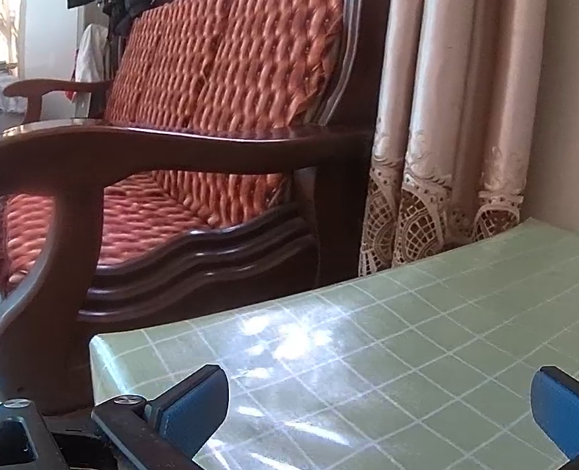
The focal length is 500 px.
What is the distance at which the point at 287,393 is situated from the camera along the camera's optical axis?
0.933ft

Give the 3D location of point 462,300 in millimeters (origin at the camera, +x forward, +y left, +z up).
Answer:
(389, -140, -53)

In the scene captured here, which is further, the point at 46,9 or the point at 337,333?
the point at 46,9

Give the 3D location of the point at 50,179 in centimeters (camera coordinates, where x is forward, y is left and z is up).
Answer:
(52.5, 27.5, 6.4)

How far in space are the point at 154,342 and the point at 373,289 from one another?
7.07 inches

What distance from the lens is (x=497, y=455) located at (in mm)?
229

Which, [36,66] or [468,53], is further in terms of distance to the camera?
[36,66]

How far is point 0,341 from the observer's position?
55.5 centimetres

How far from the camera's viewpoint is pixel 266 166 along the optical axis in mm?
666

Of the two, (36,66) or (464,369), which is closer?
(464,369)

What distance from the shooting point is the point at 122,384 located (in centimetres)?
28.6

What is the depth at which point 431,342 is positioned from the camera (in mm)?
333

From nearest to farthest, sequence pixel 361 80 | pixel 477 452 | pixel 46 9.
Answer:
pixel 477 452 < pixel 361 80 < pixel 46 9

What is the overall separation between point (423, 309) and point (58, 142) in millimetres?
419

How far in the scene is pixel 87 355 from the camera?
2.026ft

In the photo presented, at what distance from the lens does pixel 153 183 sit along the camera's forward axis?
4.303 feet

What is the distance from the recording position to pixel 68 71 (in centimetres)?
245.9

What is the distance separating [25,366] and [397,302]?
48.3 centimetres

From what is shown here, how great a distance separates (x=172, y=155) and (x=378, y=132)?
10.52 inches

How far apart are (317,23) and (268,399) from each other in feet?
2.19

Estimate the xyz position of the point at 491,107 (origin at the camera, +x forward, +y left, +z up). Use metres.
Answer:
(0.602, -0.257, 0.169)

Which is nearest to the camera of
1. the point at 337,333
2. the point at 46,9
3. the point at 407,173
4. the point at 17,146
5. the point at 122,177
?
the point at 337,333

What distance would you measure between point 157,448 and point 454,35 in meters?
0.59
